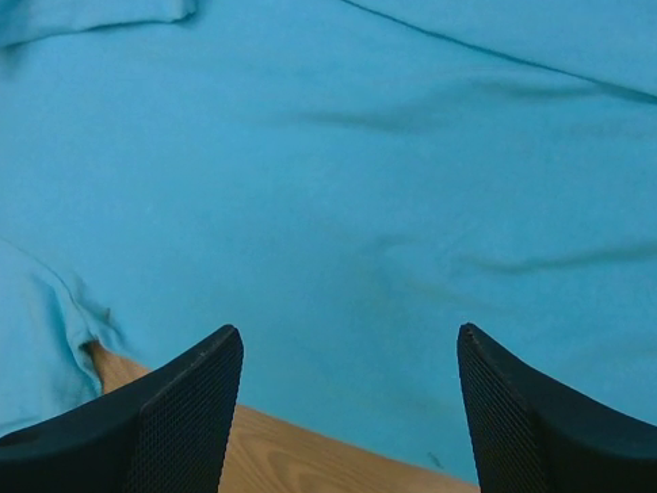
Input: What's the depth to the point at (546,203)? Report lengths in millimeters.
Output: Depth: 273 mm.
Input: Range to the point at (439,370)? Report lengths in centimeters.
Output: 27.9 cm.
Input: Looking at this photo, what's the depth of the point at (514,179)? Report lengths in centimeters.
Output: The camera is 27.8 cm from the point at (514,179).
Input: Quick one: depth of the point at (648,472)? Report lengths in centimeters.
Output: The depth is 4.5 cm.
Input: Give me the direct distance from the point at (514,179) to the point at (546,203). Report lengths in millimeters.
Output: It comes to 21 mm.
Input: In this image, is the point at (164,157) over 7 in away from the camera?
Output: yes
